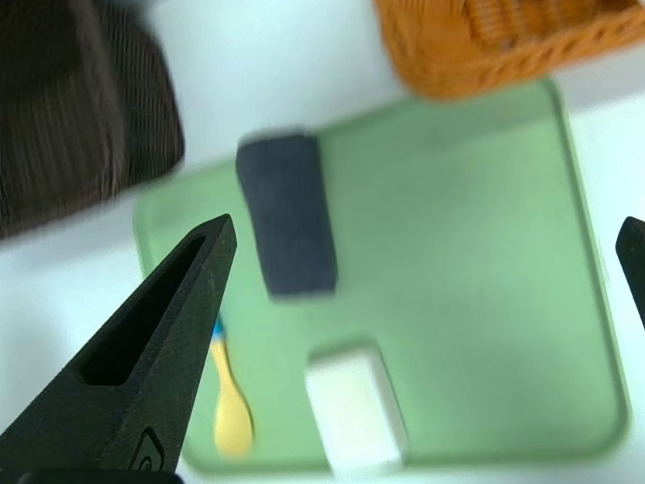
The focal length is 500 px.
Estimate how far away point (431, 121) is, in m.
0.367
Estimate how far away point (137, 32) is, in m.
0.408
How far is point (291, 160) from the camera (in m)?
0.371
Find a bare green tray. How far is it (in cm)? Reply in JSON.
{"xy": [471, 292], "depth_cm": 36.0}
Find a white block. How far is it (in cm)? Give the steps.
Position in the image: (347, 382)
Opposite edges: (338, 353), (375, 474)
Size in pixels = √((375 - 338)² + (474 - 353)²) = 127 px
Physical size ≈ 9.2 cm
Distance from the camera = focal length · physical size / size in pixels = 500 · 9.2 / 127 = 36.2 cm
